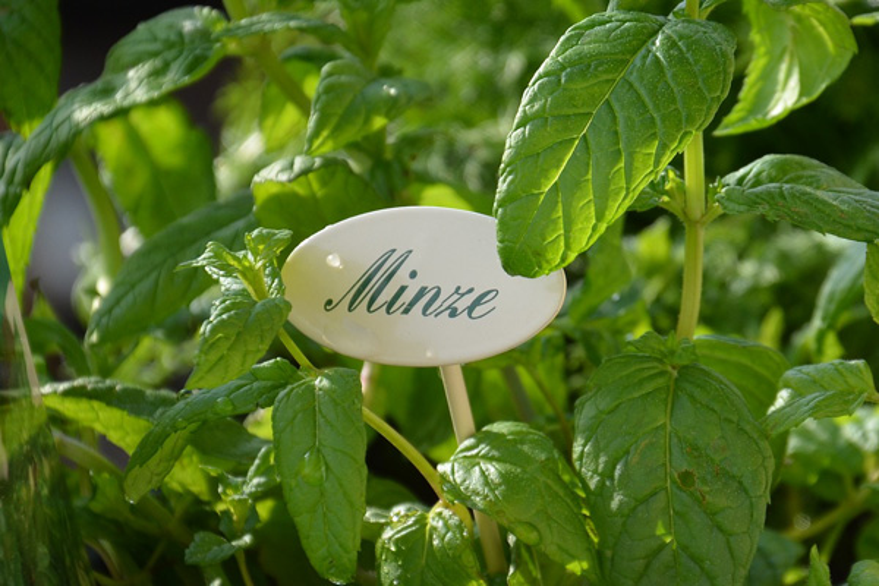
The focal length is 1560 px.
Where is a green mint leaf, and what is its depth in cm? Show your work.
Position in the image: (604, 129)
Opposite edges: (501, 258), (692, 21)
Size in the image = √((692 − 501)² + (258 − 21)²) = 304 px
Real size ≈ 6.5 cm
Distance from the camera = focal length × real size ÷ size in the image = 1560 × 6.5 ÷ 304 = 33.4 cm
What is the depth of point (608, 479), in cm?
35.0
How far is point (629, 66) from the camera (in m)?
0.34
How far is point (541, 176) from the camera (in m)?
0.33
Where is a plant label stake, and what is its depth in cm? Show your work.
Position in the image: (418, 301)
Opposite edges: (306, 239), (512, 347)
Size in the image = √((512 − 306)² + (347 − 239)²) = 233 px
Real size ≈ 5.4 cm
Distance from the camera = focal length × real size ÷ size in the image = 1560 × 5.4 ÷ 233 = 36.2 cm
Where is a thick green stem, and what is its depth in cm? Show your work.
Position in the image: (692, 238)
Opposite edges: (689, 3), (689, 337)
Size in the image = 337 − 3 = 334 px
Real size ≈ 8.2 cm
Distance from the camera = focal length × real size ÷ size in the image = 1560 × 8.2 ÷ 334 = 38.3 cm
